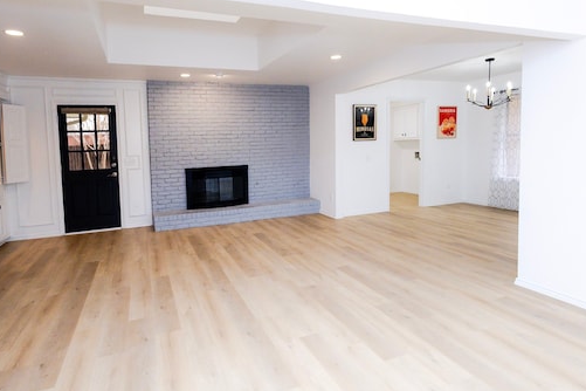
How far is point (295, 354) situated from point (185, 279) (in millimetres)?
1843

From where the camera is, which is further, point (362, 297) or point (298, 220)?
point (298, 220)

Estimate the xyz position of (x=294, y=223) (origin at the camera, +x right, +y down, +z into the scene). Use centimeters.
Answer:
(2, 47, 663)

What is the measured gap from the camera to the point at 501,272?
3991 mm

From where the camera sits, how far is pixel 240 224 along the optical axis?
6.61 m

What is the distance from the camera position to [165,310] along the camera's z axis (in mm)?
3230

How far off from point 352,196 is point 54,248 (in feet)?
15.7

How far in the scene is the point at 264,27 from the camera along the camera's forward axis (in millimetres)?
5188

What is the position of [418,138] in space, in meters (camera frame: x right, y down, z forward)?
(2.91, -1.32, 9.11)

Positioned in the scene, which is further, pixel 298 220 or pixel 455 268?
pixel 298 220

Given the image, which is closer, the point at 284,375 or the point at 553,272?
the point at 284,375

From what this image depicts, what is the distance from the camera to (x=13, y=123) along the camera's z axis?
5.42 m

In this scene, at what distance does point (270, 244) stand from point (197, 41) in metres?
3.00

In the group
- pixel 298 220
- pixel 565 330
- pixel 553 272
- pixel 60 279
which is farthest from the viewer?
pixel 298 220

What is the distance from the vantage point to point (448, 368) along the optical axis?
235 centimetres

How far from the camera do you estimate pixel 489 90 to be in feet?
19.8

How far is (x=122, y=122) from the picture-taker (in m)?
6.33

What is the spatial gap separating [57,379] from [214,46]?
456 cm

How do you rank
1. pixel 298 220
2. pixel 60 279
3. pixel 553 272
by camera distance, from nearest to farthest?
pixel 553 272 < pixel 60 279 < pixel 298 220

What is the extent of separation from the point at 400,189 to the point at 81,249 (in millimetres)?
7736

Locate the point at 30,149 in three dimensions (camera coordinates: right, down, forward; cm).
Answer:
(-395, -70, 588)

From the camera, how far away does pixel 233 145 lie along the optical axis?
7105mm

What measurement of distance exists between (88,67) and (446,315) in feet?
16.8
